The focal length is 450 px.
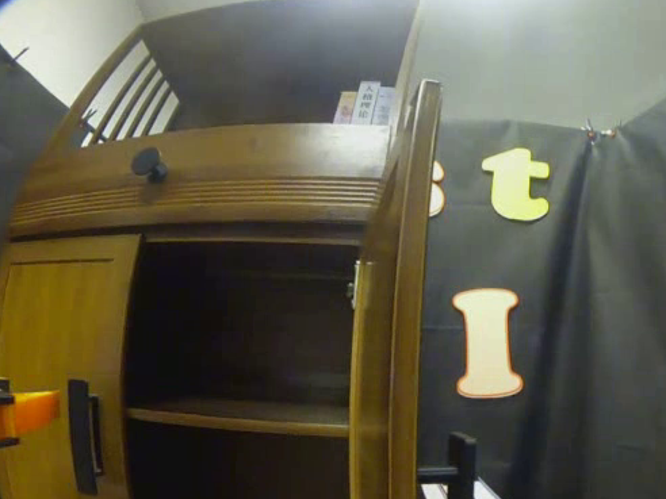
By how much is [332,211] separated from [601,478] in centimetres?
78.2

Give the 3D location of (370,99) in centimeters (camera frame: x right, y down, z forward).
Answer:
(4.9, -34.2, 83.1)

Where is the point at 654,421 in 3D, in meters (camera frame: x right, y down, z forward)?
(0.566, 0.335, 0.560)

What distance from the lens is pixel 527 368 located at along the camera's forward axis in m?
1.015

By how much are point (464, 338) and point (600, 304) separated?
37.6 centimetres

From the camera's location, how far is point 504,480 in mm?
922

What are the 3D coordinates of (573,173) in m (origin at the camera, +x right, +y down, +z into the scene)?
(0.714, -0.305, 1.202)

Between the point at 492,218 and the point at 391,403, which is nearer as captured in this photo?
the point at 391,403

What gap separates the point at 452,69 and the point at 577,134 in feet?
1.793

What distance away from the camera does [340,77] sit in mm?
908

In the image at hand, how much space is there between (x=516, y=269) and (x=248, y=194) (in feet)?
2.874

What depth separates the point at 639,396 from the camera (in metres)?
0.625

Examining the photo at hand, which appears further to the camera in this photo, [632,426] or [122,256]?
[632,426]

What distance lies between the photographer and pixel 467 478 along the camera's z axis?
16.7cm

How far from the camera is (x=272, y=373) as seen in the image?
31.08 inches

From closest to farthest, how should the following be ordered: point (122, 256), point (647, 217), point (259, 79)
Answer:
point (122, 256) → point (647, 217) → point (259, 79)

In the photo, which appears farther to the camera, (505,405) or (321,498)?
(505,405)

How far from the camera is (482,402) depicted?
1.015 m

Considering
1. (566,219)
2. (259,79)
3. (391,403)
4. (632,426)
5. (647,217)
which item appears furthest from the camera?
(566,219)

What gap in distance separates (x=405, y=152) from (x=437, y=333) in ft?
3.278

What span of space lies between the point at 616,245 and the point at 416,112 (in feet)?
3.074

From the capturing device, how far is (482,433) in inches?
38.80

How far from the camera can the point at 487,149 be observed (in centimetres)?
131.2
